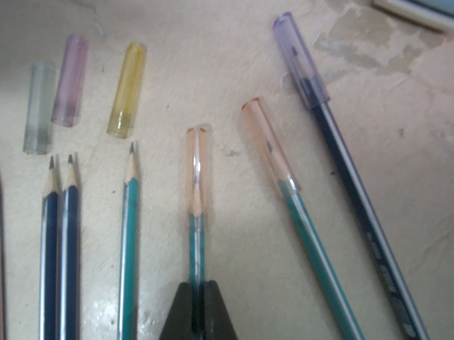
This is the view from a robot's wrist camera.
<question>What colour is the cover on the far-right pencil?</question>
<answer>Translucent purple</answer>
<question>Depth reading at the teal pencil seen at (196,246) in centimetres?</question>
<answer>10.1cm</answer>
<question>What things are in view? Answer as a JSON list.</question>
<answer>["pencils", "pencil covers", "gripper jaws", "worn pale surface"]</answer>
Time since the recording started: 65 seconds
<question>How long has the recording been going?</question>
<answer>The recording has been going for 65 seconds.</answer>
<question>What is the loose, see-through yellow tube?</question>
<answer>It is a translucent plastic pencil cover.</answer>
